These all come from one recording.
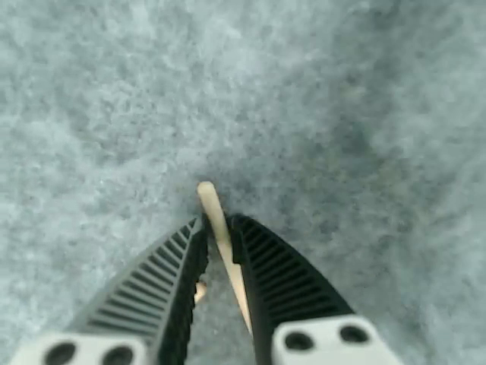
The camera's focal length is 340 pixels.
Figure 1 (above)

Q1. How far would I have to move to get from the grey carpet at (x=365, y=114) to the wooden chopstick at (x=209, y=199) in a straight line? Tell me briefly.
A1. Somewhere around 6 centimeters.

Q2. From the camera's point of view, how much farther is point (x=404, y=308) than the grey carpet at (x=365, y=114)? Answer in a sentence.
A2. Point (x=404, y=308) sits 3 centimeters further back.

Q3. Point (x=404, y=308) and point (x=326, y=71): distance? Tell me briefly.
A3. Around 10 centimeters, point to point.

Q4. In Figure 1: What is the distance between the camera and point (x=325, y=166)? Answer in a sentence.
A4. Its depth is about 12 centimeters.

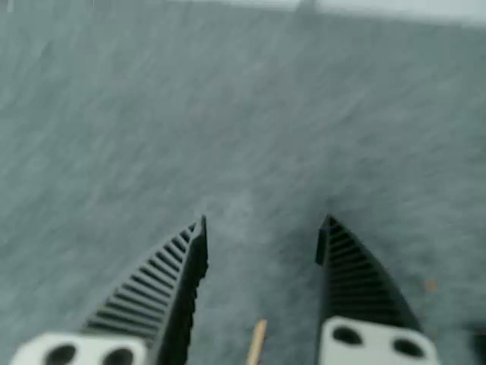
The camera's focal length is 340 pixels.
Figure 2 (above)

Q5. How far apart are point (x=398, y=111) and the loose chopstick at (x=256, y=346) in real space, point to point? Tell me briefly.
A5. 23 centimeters

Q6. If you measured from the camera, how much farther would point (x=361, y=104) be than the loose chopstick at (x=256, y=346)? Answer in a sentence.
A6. Depth difference is 7 centimeters.

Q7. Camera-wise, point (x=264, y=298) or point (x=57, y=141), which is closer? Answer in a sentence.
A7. The closer one is point (x=264, y=298).

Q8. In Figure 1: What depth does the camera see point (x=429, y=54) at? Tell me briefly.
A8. Looks like 11 centimeters.

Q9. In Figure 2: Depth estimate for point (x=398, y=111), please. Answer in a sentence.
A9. Its depth is about 31 centimeters.

